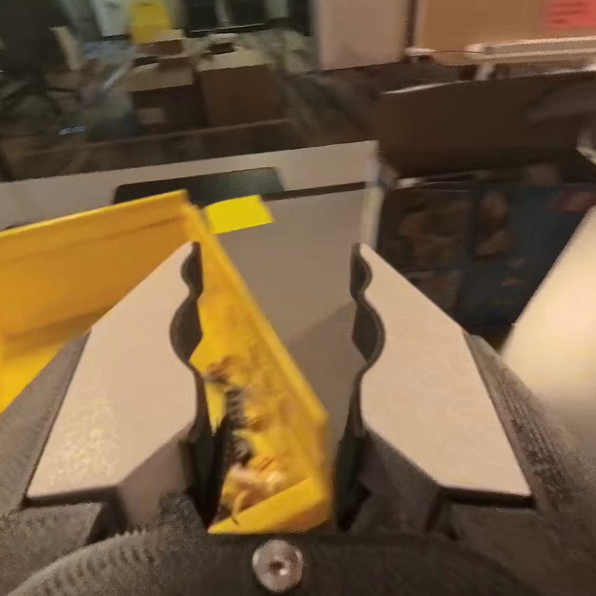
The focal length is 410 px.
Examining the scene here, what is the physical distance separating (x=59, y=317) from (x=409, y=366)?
15.77 inches

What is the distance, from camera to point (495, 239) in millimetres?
303

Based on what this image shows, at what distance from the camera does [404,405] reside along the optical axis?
3.05 inches

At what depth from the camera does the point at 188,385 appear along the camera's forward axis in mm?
79

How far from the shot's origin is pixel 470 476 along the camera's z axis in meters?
0.066

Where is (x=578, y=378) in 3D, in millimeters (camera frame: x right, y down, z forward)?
(222, 64, 336)

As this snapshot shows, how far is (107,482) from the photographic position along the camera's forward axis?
0.062 meters

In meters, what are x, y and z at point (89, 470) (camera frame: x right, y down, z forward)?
(-0.033, 0.027, 0.064)

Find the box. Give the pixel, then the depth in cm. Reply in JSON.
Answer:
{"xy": [479, 223], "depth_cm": 29.2}

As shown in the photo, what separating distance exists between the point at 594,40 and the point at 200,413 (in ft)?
2.173

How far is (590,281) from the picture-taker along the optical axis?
425 millimetres

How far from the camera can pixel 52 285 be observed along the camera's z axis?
0.373 m

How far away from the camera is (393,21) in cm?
377.5

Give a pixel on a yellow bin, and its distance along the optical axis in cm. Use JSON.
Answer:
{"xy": [8, 302], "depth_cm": 36.3}
